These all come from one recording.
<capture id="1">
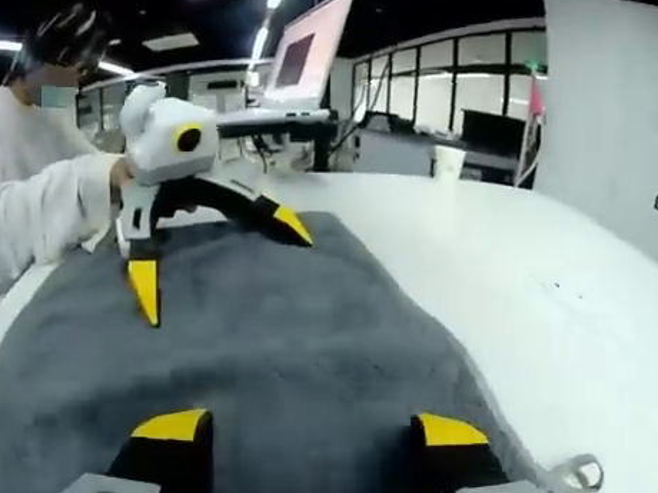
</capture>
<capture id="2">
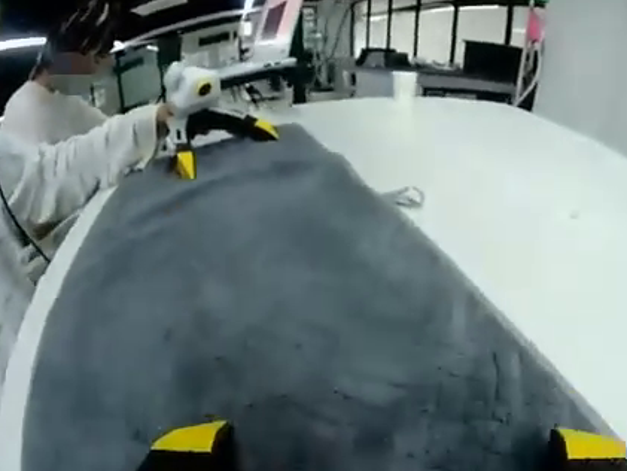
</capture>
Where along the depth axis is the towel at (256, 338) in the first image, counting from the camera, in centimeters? That's 17 cm.
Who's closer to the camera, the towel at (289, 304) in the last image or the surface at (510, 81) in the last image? The towel at (289, 304) in the last image is closer to the camera.
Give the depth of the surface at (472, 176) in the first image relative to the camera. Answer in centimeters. That's 218 cm.
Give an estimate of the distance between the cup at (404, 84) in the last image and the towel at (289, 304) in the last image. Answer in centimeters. Around 79 cm.
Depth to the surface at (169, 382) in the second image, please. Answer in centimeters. Roughly 14 cm from the viewpoint.
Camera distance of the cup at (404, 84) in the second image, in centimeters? I'd say 77 cm.
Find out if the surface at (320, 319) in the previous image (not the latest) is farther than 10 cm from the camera Yes.
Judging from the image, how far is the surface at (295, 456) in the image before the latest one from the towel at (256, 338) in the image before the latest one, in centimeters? 8 cm or so.
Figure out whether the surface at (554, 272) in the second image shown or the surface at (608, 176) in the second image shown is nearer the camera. Should be the surface at (554, 272) in the second image shown.
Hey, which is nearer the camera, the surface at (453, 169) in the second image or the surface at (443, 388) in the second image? That's the surface at (443, 388) in the second image.
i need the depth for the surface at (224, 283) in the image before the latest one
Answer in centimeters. The surface at (224, 283) in the image before the latest one sits about 22 cm away.
